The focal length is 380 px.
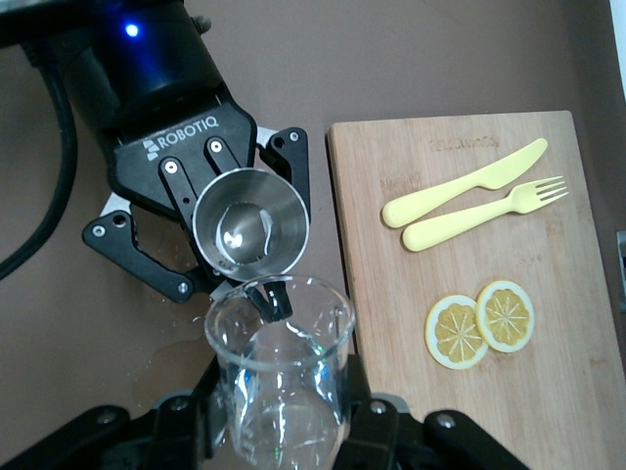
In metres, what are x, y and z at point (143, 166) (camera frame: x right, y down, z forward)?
(-0.075, -0.030, 0.163)

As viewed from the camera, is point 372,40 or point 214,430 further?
point 372,40

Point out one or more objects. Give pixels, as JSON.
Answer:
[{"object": "tilted clear beaker", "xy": [282, 377]}]

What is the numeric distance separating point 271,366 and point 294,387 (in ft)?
0.042

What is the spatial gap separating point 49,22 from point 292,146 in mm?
106

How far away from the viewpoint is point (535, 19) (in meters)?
0.377

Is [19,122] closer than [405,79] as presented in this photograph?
Yes

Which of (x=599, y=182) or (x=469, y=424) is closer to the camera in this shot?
(x=469, y=424)

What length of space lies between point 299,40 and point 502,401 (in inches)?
13.71

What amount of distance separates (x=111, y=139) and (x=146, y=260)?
0.055 metres

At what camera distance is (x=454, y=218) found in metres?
0.307

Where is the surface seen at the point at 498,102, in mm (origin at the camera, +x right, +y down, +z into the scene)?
(173, -127, 356)

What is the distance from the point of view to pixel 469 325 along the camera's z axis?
306mm

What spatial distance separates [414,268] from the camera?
0.305m

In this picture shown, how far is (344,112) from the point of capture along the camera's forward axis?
32.5 cm

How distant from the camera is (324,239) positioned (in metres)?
0.311

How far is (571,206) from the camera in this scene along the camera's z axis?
0.342m

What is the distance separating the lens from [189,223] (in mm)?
165
